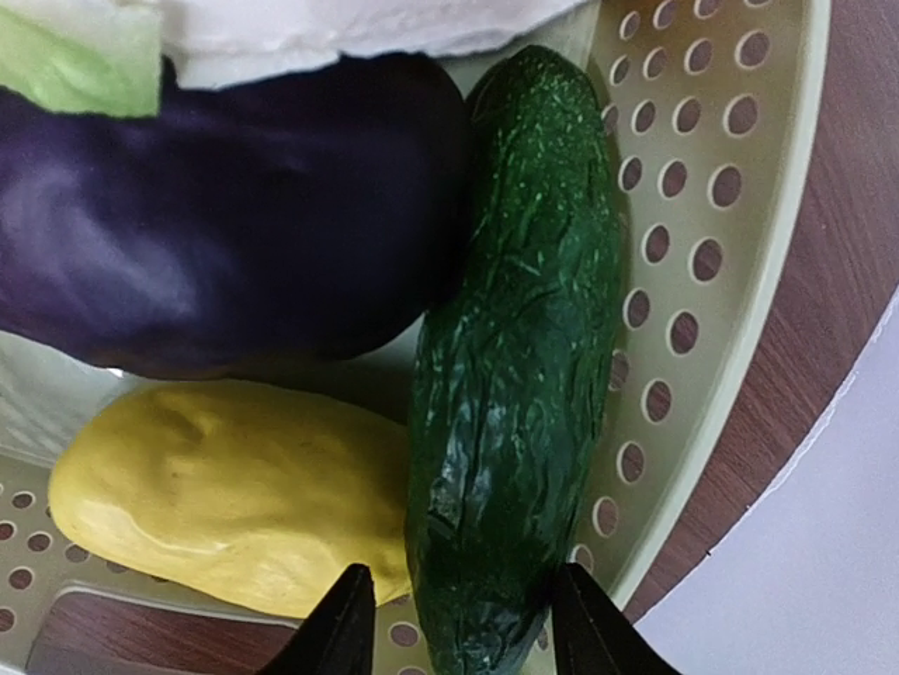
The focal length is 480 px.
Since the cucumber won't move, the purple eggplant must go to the right in the image to meet it.
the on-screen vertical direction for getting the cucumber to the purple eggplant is up
